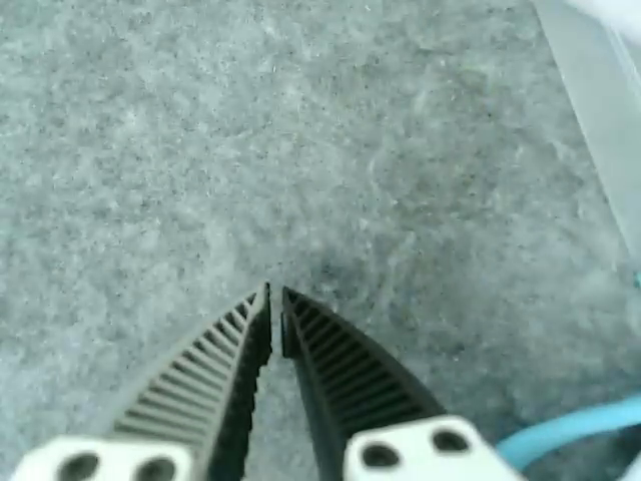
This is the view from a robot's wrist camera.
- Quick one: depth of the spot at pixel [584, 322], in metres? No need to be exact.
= 0.15
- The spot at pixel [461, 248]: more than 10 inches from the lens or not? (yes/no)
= no
